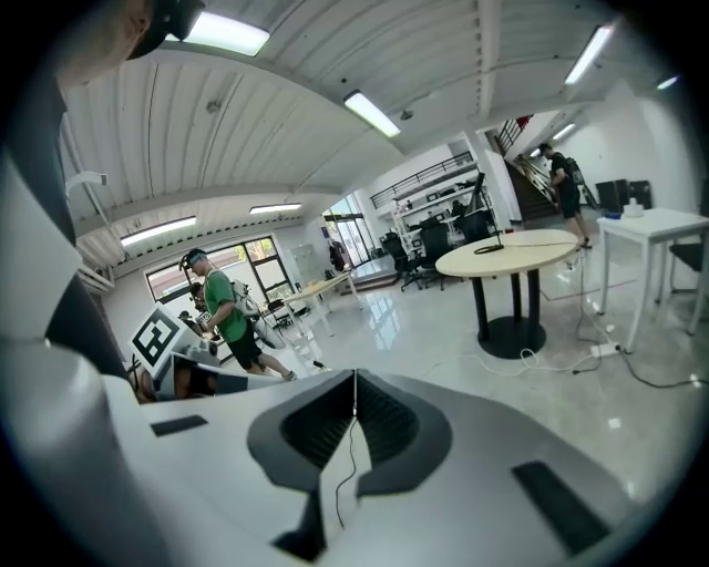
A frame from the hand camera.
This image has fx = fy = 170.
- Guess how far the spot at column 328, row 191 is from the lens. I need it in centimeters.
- 377.4 centimeters
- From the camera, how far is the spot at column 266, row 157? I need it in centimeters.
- 187.1 centimeters
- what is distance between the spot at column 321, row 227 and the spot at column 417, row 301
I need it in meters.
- 4.790 meters
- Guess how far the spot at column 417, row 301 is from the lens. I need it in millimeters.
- 2512 millimeters
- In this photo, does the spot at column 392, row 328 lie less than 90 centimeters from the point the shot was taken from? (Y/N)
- N
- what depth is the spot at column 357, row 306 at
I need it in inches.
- 137.0 inches
